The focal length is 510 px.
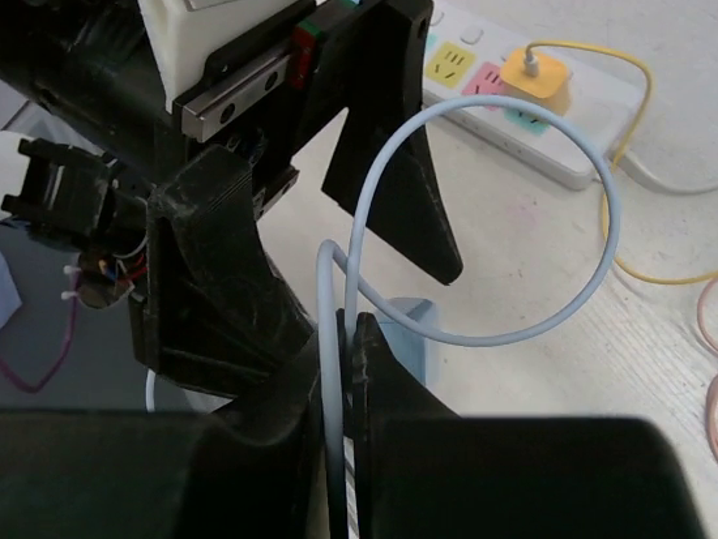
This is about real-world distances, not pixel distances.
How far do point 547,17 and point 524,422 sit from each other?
47.1 centimetres

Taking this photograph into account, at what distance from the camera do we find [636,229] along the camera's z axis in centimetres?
35.8

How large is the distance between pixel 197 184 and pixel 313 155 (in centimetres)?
38.6

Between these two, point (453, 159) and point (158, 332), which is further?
point (453, 159)

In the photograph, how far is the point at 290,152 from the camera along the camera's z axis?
0.608ft

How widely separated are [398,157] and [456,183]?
0.733ft

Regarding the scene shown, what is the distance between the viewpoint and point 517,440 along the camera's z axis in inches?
1.29

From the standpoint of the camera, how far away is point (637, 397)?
33.4 cm

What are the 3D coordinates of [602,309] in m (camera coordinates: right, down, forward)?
(0.172, 0.029, 0.355)

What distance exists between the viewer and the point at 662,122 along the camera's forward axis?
36.7cm

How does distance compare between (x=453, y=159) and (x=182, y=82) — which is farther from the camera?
(x=453, y=159)

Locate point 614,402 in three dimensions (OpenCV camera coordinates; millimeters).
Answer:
(173, 90, 339)

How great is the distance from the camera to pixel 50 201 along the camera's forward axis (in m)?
0.41

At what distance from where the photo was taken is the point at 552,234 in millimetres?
381

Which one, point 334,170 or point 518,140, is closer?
point 334,170

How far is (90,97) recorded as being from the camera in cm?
16.3

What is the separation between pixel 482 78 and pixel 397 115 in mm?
238
